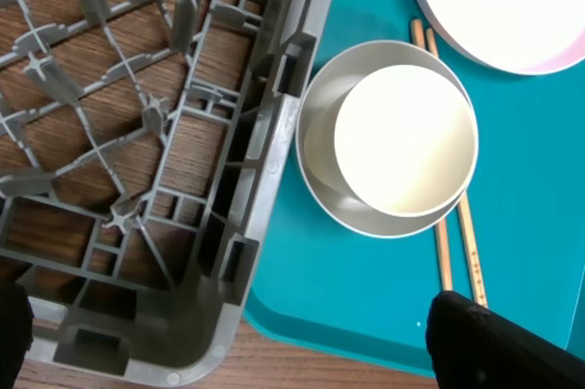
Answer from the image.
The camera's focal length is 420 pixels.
The straight-line distance between the gripper tips and the small white cup is 5.8 inches.
The forward distance from the fingertips along the approach axis to the teal tray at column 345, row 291 is 6.0 inches.
I need to move sideways to line up with the teal tray, and the move is 3.2 inches to the right.
